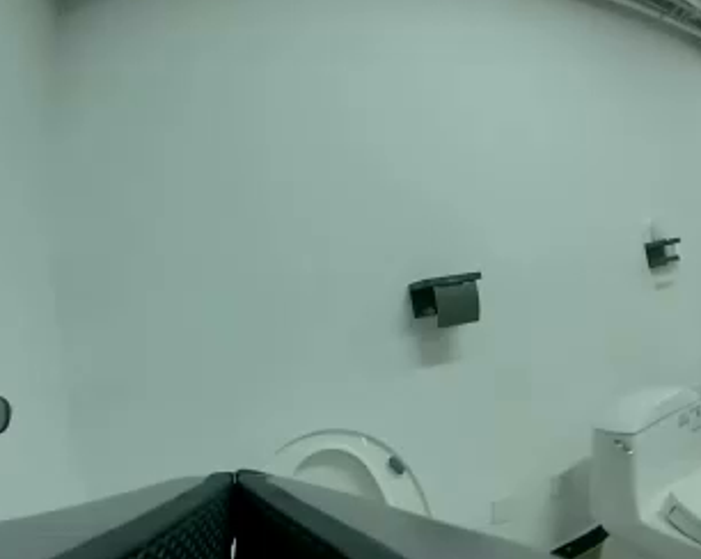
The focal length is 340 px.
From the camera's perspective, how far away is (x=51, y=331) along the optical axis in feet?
2.41

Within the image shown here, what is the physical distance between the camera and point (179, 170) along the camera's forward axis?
908 millimetres

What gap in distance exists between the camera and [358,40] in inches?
44.51

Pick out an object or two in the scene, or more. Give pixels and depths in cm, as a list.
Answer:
- raised seat [347,461]: 63.4 cm

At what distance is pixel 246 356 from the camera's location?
885 millimetres

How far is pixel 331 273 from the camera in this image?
976 millimetres

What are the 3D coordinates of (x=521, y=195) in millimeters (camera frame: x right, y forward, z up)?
(585, 1182, 278)

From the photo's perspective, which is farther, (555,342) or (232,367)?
(555,342)

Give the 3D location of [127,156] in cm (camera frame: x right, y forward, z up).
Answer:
(-65.6, 87.2, 39.2)

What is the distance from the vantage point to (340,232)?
100.0 cm

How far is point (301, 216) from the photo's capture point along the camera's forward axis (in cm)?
97.8

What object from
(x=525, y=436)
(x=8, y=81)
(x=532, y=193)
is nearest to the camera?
(x=8, y=81)

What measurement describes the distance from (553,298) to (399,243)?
0.57 metres

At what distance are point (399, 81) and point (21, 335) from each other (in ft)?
4.60

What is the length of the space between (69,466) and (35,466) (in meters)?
0.14

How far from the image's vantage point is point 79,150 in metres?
0.83

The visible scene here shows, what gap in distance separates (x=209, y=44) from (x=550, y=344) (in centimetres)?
150.9

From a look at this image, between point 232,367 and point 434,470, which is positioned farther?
point 434,470
